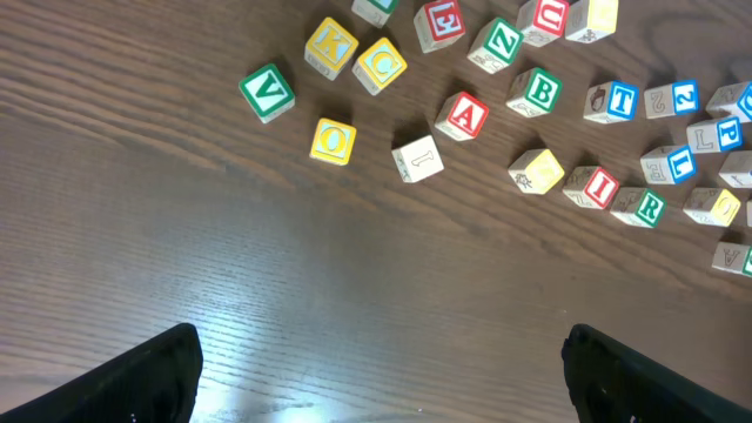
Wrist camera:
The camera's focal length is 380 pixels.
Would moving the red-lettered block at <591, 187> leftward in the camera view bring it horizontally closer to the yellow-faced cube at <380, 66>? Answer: yes
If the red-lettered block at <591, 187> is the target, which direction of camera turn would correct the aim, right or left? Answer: right
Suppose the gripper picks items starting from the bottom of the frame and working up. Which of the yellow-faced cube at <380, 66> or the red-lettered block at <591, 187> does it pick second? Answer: the yellow-faced cube
